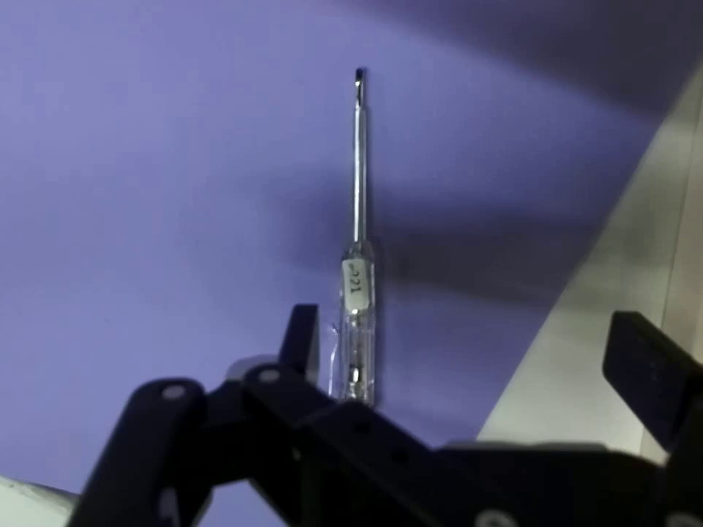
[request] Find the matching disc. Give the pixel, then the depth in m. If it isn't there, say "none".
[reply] none
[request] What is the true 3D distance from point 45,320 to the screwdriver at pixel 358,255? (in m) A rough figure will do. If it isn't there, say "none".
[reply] 0.13
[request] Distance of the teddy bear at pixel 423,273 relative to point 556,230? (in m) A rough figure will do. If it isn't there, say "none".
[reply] none
